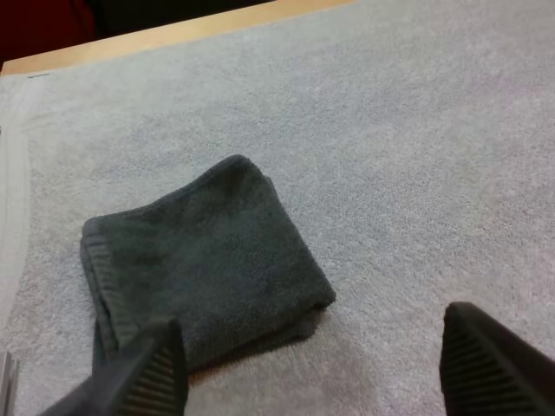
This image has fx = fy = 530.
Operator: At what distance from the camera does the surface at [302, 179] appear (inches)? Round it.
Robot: Estimated at 17 in.
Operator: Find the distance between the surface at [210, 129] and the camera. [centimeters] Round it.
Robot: Approximately 49 cm.
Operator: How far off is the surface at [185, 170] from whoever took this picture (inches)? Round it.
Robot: The camera is 18 in from the surface at [185, 170].
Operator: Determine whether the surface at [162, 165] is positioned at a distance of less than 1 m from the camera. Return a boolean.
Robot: true
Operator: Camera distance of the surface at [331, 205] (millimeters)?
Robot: The depth is 409 mm.
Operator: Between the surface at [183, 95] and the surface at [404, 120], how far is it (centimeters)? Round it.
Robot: ~22 cm
